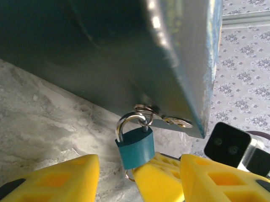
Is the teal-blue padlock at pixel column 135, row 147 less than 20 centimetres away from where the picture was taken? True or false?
True
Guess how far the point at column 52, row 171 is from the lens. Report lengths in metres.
The point at column 52, row 171 sits about 0.071 metres away.
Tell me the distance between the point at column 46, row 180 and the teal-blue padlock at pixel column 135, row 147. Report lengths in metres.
Straight line: 0.047 metres.
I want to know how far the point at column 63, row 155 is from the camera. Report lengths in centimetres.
Close to 10.5 centimetres.
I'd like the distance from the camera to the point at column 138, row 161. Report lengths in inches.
It's roughly 3.9 inches from the lens.
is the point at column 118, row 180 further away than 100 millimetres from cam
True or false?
True
